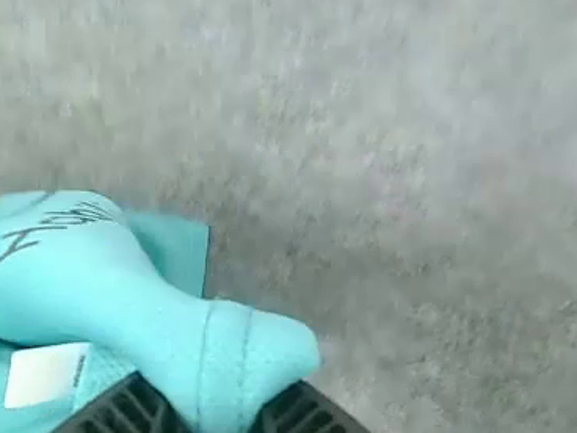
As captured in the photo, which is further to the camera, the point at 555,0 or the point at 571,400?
the point at 555,0

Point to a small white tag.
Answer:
[47, 377]

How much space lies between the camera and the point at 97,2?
1.298 feet

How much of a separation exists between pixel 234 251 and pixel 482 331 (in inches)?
5.25

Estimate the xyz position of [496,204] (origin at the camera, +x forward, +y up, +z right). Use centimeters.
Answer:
(38.7, 0.6, 11.2)

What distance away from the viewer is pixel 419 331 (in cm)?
35.9

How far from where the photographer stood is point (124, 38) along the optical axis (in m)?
0.391

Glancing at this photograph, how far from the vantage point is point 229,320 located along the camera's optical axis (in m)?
0.124

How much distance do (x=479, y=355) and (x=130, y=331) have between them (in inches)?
10.62

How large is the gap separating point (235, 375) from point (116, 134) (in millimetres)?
277

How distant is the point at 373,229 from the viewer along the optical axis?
374 mm

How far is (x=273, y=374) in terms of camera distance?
0.392ft

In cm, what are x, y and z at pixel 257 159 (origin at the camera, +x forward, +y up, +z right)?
(37.9, 3.1, -1.6)

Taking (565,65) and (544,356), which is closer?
(544,356)

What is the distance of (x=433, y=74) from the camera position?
0.408 m

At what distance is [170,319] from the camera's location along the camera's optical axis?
4.88 inches

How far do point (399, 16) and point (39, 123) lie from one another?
210 mm

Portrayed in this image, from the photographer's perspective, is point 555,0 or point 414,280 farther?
point 555,0
